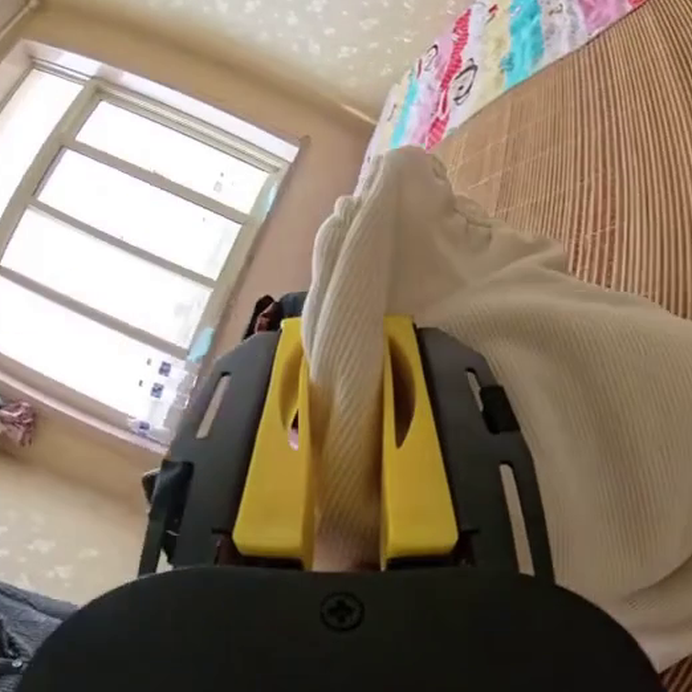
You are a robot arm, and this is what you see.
[request] Which of the point at [73, 504] and the point at [456, 157] is the camera farther from?
[reply] The point at [73, 504] sits farther back.
[request] Which of the point at [484, 80] and the point at [57, 43] is the camera farther from?
[reply] The point at [57, 43] sits farther back.
[request] I'd like the distance from the camera to the point at [70, 207].
[reply] About 5.3 feet.
